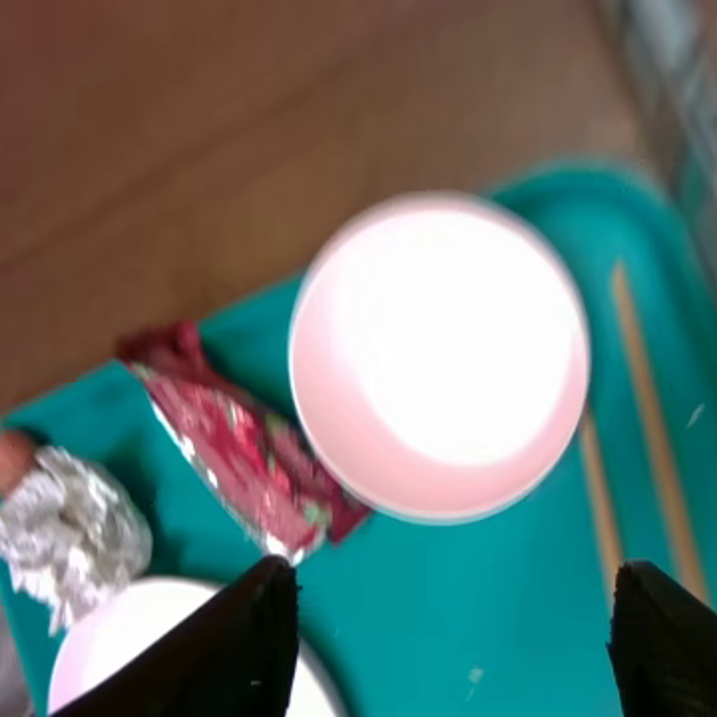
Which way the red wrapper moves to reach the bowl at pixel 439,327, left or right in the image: right.
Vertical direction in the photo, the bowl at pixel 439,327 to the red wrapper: down.
